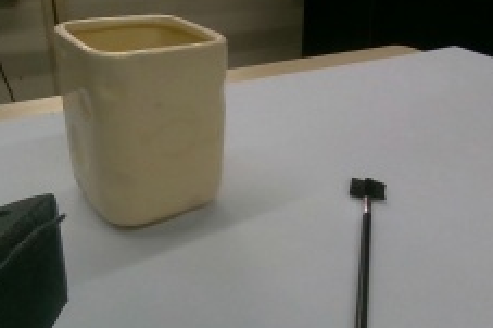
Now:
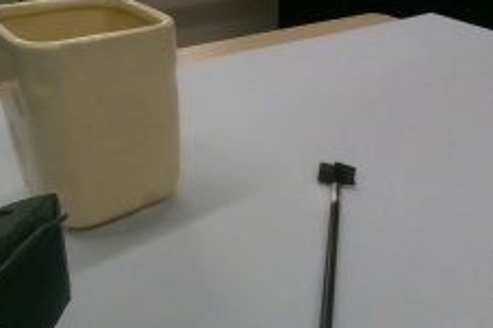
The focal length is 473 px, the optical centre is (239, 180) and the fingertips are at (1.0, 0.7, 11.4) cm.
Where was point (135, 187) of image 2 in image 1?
[182, 191]
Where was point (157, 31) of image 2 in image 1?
[212, 47]
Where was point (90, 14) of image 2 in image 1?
[146, 32]
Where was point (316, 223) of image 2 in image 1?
[348, 232]
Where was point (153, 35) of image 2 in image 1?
[208, 51]
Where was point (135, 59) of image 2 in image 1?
[192, 72]
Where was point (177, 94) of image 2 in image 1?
[224, 107]
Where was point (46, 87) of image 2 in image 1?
[113, 93]
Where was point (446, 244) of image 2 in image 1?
[474, 256]
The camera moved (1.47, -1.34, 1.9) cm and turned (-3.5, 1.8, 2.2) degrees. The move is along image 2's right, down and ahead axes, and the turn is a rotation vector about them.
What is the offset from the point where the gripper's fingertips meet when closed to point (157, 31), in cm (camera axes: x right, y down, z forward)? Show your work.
Match in image 1: (212, 47)
Lens distortion: small
Corrected for the turn = (212, 47) rotated by (3.5, -1.8, -2.2) degrees = (191, 16)
Parallax in x = 191 − 157 = 34 px
Pixels from centre = 191 − 239 = -48 px
Depth = (focal length × move right − pixels from centre × move ahead) ÷ parallax = (473 × 1.47 − (-48) × 1.9) ÷ 34 = (695.31 − (-91.2)) ÷ 34 = 786.51 ÷ 34 = 23.1 cm
Right of the camera = (x − centre x) × depth ÷ focal length = (157 − 239) × 23.1 ÷ 473 = -4.0 cm
Down from the camera = (y − centre y) × depth ÷ focal length = (31 − 180) × 23.1 ÷ 473 = -7.3 cm
From the fingertips = (right, down, depth) − fingertips = (-4.0, -7.3, 23.1) − (1.0, 0.7, 11.4) = (-5.0, -8.0, 11.7) cm
If I closed now, would that point be between the fingertips? no
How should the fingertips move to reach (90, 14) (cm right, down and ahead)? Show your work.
Match in image 1: (146, 32)
Lens distortion: small
Corrected for the turn = (146, 32) rotated by (3.5, -1.8, -2.2) degrees = (122, 3)
Parallax in x = 122 − 90 = 32 px
Pixels from centre = 122 − 239 = -117 px
Depth = (focal length × move right − pixels from centre × move ahead) ÷ parallax = (473 × 1.47 − (-117) × 1.9) ÷ 32 = (695.31 − (-222.3)) ÷ 32 = 917.61 ÷ 32 = 28.7 cm
Right of the camera = (x − centre x) × depth ÷ focal length = (90 − 239) × 28.7 ÷ 473 = -9.0 cm
Down from the camera = (y − centre y) × depth ÷ focal length = (14 − 180) × 28.7 ÷ 473 = -10.1 cm
From the fingertips = (right, down, depth) − fingertips = (-9.0, -10.1, 28.7) − (1.0, 0.7, 11.4) = (-10.0, -10.8, 17.3) cm
If I closed now, would that point be between the fingertips? no
